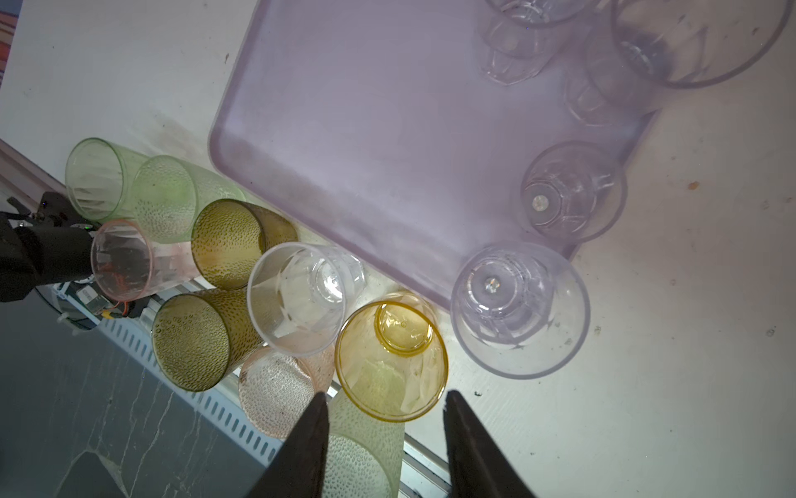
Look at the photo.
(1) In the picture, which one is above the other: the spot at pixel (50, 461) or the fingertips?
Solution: The fingertips
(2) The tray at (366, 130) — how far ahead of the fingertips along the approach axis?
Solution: ~24.1 centimeters
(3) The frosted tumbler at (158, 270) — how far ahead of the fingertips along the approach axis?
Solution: ~16.7 centimeters
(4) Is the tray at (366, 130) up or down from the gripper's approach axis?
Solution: Up
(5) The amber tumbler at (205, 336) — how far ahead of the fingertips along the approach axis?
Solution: ~11.0 centimeters
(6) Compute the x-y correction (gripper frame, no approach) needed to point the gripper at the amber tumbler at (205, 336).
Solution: Left: 13.9 centimeters, down: 7.2 centimeters
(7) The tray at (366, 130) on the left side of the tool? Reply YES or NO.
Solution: YES
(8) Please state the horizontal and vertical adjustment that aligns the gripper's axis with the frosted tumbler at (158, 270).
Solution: Left: 20.8 centimeters, down: 4.8 centimeters
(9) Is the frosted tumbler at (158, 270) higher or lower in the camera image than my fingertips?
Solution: Higher
